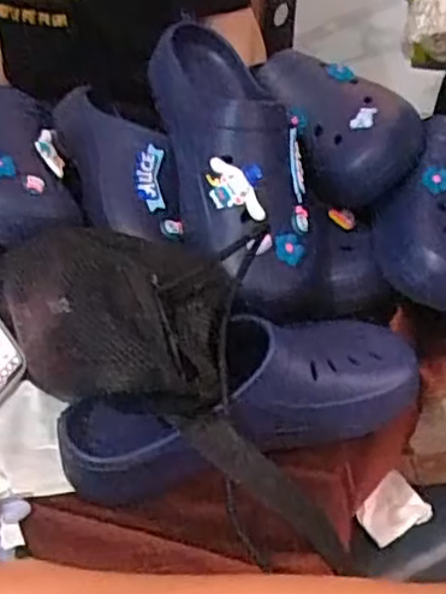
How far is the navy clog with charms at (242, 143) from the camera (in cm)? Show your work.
Endpoints: (203, 26), (265, 298)
Actual size ≈ 22.8 cm
Size in the image = √((265 − 203)² + (298 − 26)²) = 279 px
Focal length ≈ 760 px
Depth = focal length × actual size / size in the image = 760 × 22.8 / 279 = 62.1 cm
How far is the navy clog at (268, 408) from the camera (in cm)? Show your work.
Endpoints: (58, 446), (409, 345)
Actual size ≈ 25.2 cm
Size in the image = √((409 − 58)² + (446 − 345)²) = 365 px
Depth = focal length × actual size / size in the image = 760 × 25.2 / 365 = 52.5 cm
